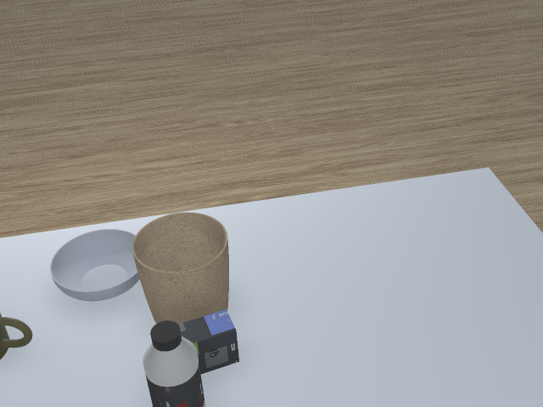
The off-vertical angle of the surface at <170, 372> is 31°.
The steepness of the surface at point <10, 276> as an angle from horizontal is 0°.
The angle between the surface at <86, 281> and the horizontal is 1°.
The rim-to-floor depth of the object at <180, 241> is 109 mm.
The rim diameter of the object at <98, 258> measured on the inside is 124 mm.
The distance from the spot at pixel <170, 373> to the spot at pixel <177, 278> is 129 mm.
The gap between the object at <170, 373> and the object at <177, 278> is 76 mm.
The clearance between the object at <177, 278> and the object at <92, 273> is 17 mm.
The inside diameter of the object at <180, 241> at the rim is 111 mm.
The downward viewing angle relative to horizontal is 36°.
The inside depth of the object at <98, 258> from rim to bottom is 38 mm.
